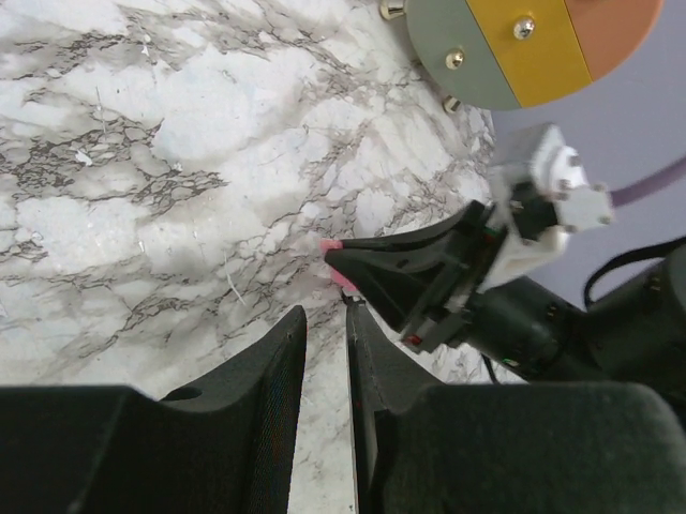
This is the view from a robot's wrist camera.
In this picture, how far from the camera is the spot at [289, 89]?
It's 35.8 cm away.
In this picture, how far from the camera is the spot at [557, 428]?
It's 3.1 cm away.
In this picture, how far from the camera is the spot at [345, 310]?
It's 37.8 cm away.
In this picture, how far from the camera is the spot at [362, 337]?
It's 10.8 cm away.
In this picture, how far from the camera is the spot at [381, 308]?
It's 30.4 cm away.
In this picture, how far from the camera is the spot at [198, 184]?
It's 28.3 cm away.
